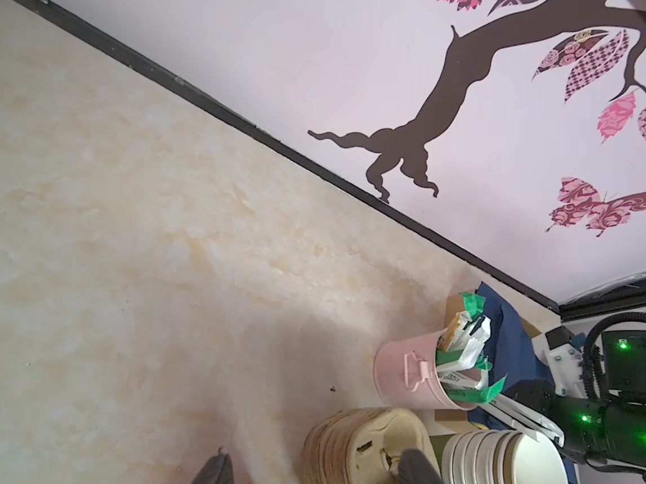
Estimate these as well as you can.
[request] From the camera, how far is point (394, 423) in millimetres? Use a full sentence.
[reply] Along the camera's viewing axis, point (394, 423) is 392 mm out.
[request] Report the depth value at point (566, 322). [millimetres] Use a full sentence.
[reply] From the viewpoint of this photo, point (566, 322) is 933 mm away.
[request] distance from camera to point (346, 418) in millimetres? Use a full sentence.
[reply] The z-distance from the camera to point (346, 418) is 392 mm.
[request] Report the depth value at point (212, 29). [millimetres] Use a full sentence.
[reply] The camera is separated from point (212, 29) by 484 mm.
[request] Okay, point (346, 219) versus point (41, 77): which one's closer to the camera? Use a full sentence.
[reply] Comparing point (346, 219) with point (41, 77), the nearer to the camera is point (41, 77).
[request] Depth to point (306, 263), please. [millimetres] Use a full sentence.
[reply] The camera is separated from point (306, 263) by 537 mm.
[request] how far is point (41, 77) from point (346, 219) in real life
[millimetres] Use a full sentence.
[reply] The distance of point (346, 219) from point (41, 77) is about 423 mm.
